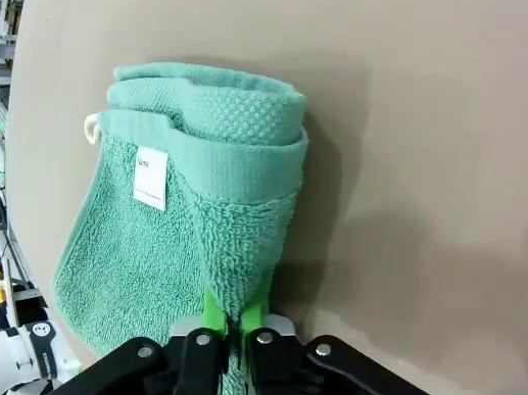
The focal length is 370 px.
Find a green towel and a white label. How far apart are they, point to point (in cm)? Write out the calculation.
Green towel: at (139, 264), depth ≈ 19.0 cm
White label: at (150, 171), depth ≈ 18.3 cm
Gap in the image plane ≈ 5.0 cm
Depth gap = 19.0 - 18.3 = 0.7 cm
Total distance = √(gap in the image plane² + depth gap²) = √(5.0² + 0.7²) = 5.0 cm
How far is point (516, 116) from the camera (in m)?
0.087
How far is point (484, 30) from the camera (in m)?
0.090
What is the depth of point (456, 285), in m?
0.104
